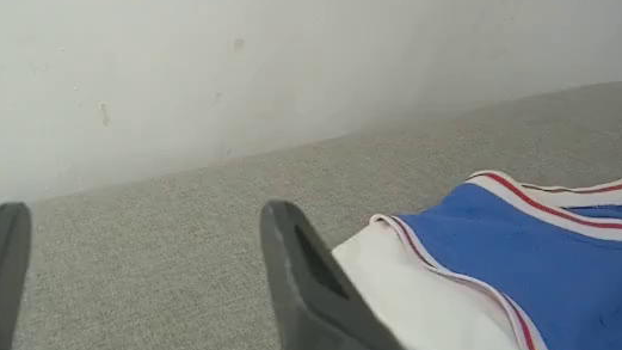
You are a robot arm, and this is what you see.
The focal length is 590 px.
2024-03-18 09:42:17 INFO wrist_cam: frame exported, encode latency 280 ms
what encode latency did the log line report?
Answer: the log reported an encode latency of 280 ms.
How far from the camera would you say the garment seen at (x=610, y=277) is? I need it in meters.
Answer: about 0.333 metres
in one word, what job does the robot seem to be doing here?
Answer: folding
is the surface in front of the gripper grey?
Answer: yes, the surface is a speckled grey.
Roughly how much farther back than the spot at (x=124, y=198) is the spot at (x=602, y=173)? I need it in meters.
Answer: about 0.078 metres
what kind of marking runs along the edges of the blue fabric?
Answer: it has white trim with a red stripe running along it.
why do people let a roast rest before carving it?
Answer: resting helps the meat hold on to its juices when you cut it.
